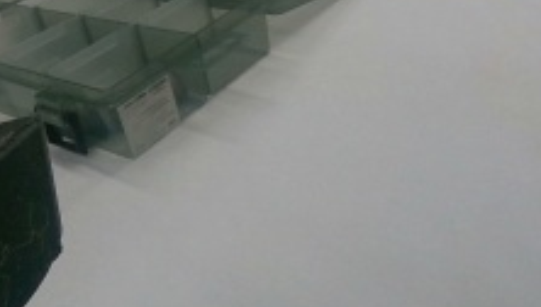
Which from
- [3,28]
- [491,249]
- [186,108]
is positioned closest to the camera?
[491,249]

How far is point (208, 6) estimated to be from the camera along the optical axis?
1.146ft

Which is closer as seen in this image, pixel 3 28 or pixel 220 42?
pixel 220 42

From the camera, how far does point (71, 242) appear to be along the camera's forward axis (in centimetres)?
22.6

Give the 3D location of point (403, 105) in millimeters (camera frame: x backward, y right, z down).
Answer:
(-272, 69, -25)

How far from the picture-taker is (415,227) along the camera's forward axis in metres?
0.203

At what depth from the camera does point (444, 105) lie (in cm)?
26.6

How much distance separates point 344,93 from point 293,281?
129 millimetres

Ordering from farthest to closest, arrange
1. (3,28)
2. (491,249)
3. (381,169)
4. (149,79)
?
(3,28) > (149,79) > (381,169) > (491,249)

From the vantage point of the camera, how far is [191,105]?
0.952 feet

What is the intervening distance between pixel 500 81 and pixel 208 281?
0.184 m

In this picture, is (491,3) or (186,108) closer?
(186,108)

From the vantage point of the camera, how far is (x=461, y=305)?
17.2cm

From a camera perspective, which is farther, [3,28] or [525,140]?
[3,28]

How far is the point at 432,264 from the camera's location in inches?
7.40

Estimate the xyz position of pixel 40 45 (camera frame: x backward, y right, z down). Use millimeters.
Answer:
(-310, -134, -64)

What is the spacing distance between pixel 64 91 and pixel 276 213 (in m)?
0.120

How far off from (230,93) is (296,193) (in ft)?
0.328

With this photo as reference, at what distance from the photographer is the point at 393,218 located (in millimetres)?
209

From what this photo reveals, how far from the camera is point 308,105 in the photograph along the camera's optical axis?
0.284m

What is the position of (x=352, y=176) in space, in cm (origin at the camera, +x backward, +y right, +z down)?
(-23.3, 3.6, 1.0)

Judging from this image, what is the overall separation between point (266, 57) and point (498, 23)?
0.147 m

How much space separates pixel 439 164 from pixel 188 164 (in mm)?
117
